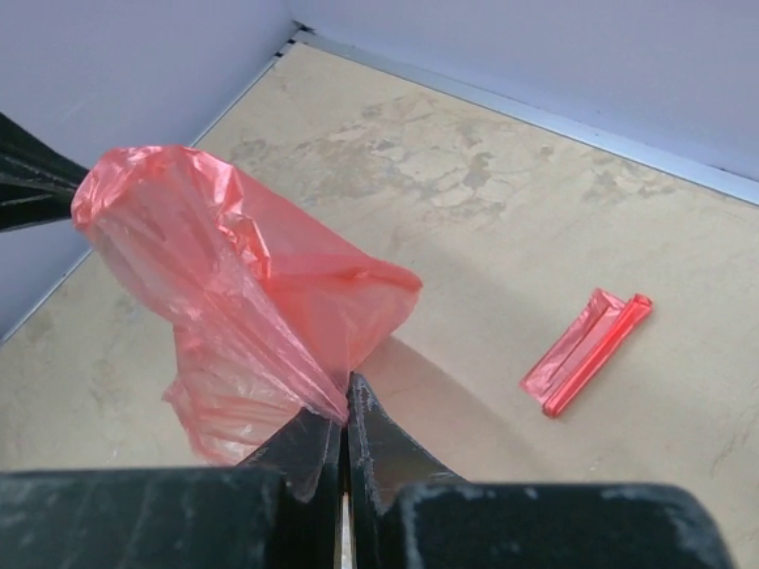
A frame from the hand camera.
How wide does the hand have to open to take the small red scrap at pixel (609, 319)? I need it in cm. I'd put it at 4cm.
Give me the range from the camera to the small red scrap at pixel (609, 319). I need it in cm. I'd say 43cm.
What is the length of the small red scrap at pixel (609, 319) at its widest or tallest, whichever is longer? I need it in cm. Roughly 11cm.
